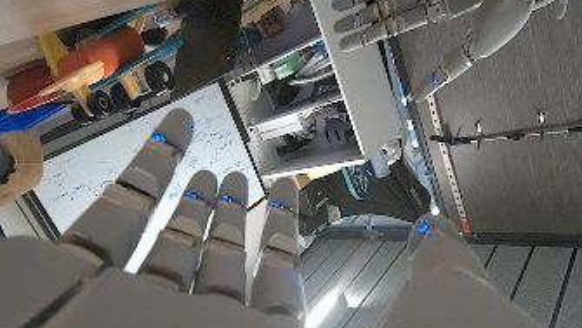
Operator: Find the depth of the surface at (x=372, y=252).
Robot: That's 2.5 metres.
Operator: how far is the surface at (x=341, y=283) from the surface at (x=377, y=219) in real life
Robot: Looks like 0.5 metres.
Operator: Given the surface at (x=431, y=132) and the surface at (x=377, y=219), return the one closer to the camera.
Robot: The surface at (x=431, y=132) is in front.
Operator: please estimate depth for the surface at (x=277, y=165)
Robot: The depth is 2.3 metres.
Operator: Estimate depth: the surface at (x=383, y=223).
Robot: It's roughly 2.5 metres from the lens.
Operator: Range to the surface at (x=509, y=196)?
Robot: Close to 1.9 metres.
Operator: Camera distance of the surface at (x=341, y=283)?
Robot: Looks like 2.3 metres.
